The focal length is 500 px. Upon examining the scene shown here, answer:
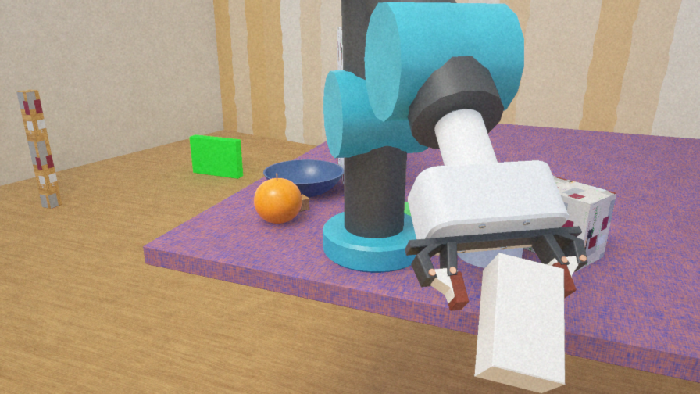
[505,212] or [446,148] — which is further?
[446,148]

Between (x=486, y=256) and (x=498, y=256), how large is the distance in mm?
287

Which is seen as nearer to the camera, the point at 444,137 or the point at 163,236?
the point at 444,137

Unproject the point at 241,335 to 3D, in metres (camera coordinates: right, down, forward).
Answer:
(-0.344, 0.441, 1.592)

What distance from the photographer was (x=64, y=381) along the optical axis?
4.570ft

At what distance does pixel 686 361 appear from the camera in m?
0.476

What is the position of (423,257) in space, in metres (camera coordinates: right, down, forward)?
(0.051, 0.042, 0.348)

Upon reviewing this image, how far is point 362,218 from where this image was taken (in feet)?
2.046

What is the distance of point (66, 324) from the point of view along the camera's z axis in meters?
1.645

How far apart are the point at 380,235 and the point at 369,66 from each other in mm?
229

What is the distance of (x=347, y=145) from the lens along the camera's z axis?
571 mm

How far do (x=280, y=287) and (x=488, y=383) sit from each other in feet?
3.255

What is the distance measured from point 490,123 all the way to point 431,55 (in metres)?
0.081

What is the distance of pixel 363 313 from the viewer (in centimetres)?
171.1

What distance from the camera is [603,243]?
2.126ft

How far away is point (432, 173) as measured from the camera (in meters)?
0.364

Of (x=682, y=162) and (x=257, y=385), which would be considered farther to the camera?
(x=257, y=385)
